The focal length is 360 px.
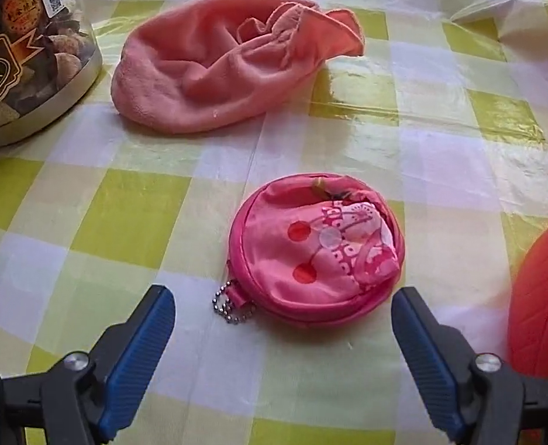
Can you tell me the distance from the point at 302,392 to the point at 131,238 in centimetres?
10.8

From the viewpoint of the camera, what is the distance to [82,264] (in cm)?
16.4

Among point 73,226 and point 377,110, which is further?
point 377,110

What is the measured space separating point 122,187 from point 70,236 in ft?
0.134

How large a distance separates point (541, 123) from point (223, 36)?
0.237 metres

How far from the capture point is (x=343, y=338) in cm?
14.1

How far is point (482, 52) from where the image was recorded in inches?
9.80

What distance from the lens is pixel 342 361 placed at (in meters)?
0.136

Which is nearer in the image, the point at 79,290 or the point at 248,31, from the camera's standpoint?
the point at 79,290

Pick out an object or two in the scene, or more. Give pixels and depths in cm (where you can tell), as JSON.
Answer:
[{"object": "small ball chain", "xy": [228, 309]}, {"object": "pink coin purse", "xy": [317, 259], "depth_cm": 13.7}]

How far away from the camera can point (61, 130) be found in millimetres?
219

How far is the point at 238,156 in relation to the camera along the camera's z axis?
0.640ft

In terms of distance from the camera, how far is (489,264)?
0.501ft

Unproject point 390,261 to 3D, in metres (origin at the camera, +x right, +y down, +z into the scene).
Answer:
(0.044, 0.015, 0.133)

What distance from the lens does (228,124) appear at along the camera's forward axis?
0.682 feet

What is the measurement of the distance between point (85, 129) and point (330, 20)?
173 millimetres

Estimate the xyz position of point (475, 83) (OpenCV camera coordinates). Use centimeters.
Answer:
(15.2, -10.2, 22.6)
